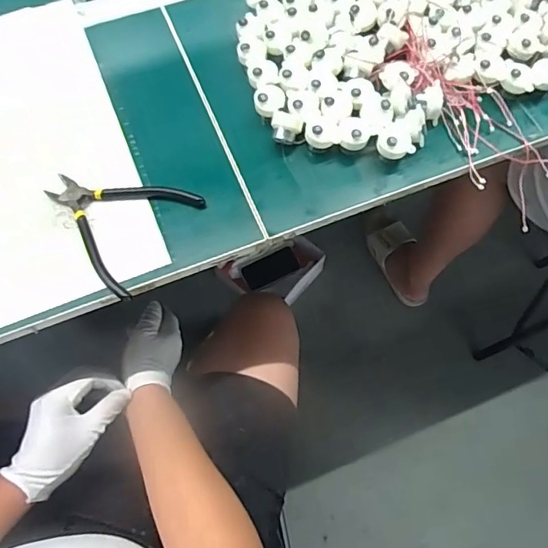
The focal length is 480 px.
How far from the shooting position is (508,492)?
3.327 ft

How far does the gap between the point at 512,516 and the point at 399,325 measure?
0.458 meters

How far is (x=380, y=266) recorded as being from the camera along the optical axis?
3.871ft

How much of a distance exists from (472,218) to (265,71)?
705mm

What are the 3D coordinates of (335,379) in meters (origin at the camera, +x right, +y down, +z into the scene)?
(0.149, 0.255, 1.151)

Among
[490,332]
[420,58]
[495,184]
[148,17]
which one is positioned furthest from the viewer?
[490,332]

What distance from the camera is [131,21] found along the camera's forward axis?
57.8 cm

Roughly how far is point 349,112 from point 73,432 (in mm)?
435

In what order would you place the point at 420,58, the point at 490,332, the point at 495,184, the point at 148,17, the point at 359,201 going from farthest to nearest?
1. the point at 490,332
2. the point at 495,184
3. the point at 148,17
4. the point at 420,58
5. the point at 359,201

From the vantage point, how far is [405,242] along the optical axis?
1134 mm

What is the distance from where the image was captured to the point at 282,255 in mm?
1188

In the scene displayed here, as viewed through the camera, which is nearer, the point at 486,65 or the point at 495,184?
the point at 486,65

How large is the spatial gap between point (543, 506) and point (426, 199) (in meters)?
0.695

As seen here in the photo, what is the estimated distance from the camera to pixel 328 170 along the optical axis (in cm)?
49.6

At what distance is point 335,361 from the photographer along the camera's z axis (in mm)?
1170

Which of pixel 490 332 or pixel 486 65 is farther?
pixel 490 332

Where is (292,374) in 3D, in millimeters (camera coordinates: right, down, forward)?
(26, 138, 655)

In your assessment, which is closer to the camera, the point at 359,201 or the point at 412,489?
the point at 359,201

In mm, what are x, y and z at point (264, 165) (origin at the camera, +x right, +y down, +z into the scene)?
(-10, -115, 507)

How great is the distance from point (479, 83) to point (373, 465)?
830mm

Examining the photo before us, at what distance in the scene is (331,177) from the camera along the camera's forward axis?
493 mm

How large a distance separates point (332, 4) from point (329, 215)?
0.856 feet

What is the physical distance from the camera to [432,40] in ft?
1.701
